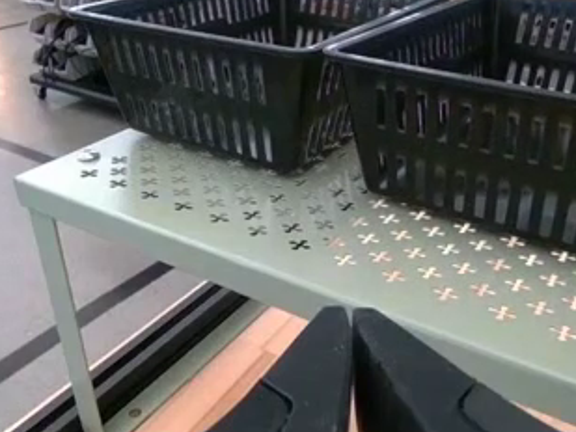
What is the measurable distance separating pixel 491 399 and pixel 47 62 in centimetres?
358.9

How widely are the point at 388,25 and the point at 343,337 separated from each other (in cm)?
16.5

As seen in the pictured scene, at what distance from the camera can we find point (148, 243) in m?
0.205

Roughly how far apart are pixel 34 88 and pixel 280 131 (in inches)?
143.56

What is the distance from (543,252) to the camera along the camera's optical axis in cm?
18.7

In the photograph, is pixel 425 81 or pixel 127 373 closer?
pixel 425 81

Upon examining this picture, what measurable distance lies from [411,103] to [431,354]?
0.118m

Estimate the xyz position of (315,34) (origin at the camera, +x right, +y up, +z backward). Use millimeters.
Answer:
(16, 103, -344)

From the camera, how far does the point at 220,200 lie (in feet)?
0.720

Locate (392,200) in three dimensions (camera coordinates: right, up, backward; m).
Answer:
(0.038, 0.006, -0.217)

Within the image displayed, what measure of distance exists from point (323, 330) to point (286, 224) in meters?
0.111

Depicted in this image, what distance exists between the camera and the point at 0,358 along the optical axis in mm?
1575

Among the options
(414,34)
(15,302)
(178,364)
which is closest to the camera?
(414,34)

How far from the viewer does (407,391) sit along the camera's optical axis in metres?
0.071

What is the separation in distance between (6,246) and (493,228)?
2.124m

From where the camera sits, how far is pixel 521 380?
0.145 m

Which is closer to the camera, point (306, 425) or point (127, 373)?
point (306, 425)

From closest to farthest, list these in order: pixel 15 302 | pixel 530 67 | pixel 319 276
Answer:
pixel 319 276, pixel 530 67, pixel 15 302

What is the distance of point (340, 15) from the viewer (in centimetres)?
33.3

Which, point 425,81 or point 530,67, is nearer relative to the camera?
point 425,81

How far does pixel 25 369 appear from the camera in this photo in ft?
5.045

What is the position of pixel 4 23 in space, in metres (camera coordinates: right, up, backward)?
(-2.076, 1.412, -4.477)

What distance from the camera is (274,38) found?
35.0 centimetres
